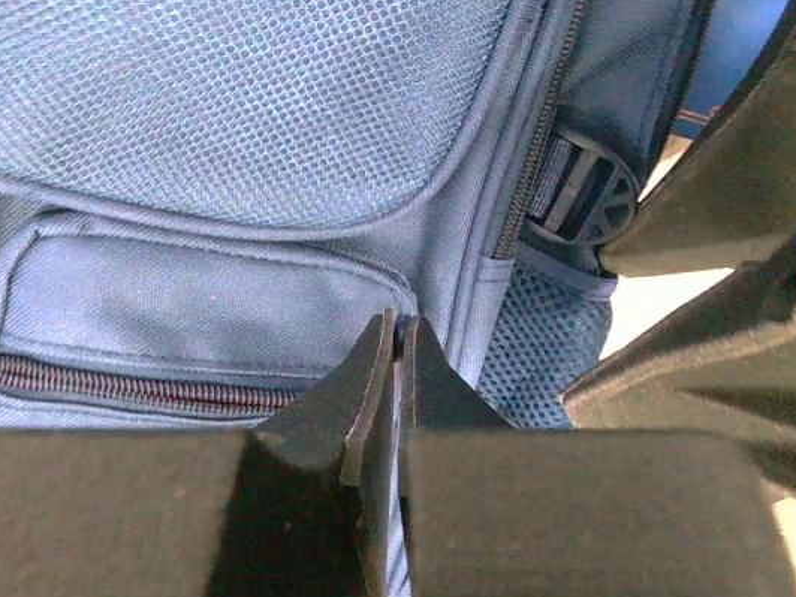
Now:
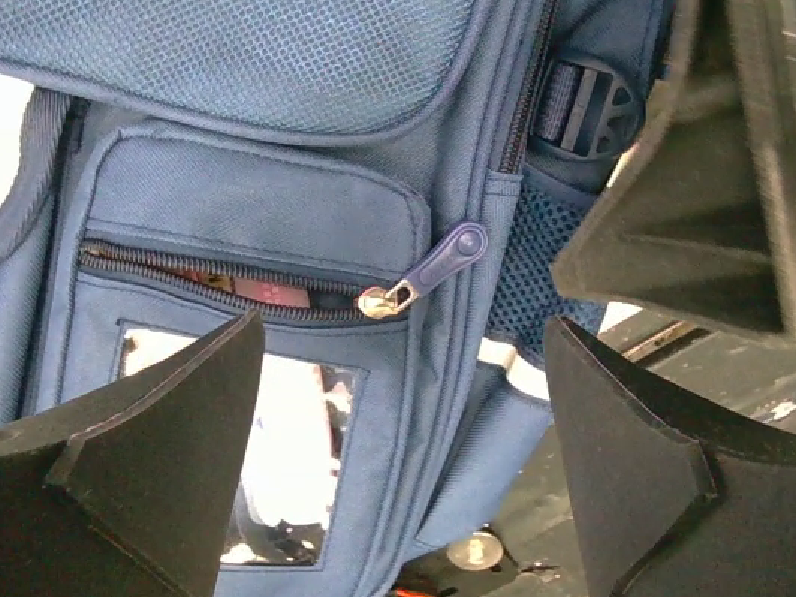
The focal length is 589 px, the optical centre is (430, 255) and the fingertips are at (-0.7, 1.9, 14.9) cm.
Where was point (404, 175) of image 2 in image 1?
[388, 264]
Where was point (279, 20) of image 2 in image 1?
[237, 102]
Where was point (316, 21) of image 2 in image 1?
[284, 104]
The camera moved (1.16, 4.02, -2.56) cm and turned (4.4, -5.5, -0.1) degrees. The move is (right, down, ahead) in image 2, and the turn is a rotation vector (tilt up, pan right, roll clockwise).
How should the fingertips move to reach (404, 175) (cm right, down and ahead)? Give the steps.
Same point in image 1: (388, 264)
Lens distortion: small
With the camera's turn undone = (388, 264) rotated by (-4.4, 5.5, 0.1) degrees = (445, 309)
Parallax in y = 309 - 175 = 134 px
Pixels from centre = 309 - 255 = 54 px
Depth = (focal length × move down - pixels from centre × move ahead) / parallax = (589 × 4.02 - 54 × (-2.56)) / 134 = (2367.78 - (-138.24)) / 134 = 2506.02 / 134 = 18.7 cm
Right of the camera = (x - centre x) × depth / focal length = (404 - 430) × 18.7 / 589 = -0.8 cm
Down from the camera = (y - centre y) × depth / focal length = (175 - 255) × 18.7 / 589 = -2.5 cm
From the fingertips = (right, down, depth) - fingertips = (-0.8, -2.5, 18.7) - (-0.7, 1.9, 14.9) = (-0.1, -4.4, 3.8) cm
Between the fingers? no
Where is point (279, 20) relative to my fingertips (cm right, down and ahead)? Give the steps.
Same point in image 1: (237, 102)
Lens distortion: small
With the camera's turn undone = (237, 102) rotated by (-4.4, 5.5, 0.1) degrees = (301, 152)
Parallax in y = 152 - 20 = 132 px
Pixels from centre = 152 - 255 = -103 px
Depth = (focal length × move down - pixels from centre × move ahead) / parallax = (589 × 4.02 - (-103) × (-2.56)) / 132 = (2367.78 - 263.68) / 132 = 2104.1 / 132 = 15.9 cm
Right of the camera = (x - centre x) × depth / focal length = (279 - 430) × 15.9 / 589 = -4.1 cm
Down from the camera = (y - centre y) × depth / focal length = (20 - 255) × 15.9 / 589 = -6.3 cm
From the fingertips = (right, down, depth) - fingertips = (-4.1, -6.3, 15.9) - (-0.7, 1.9, 14.9) = (-3.4, -8.2, 1.0) cm
Between the fingers? no
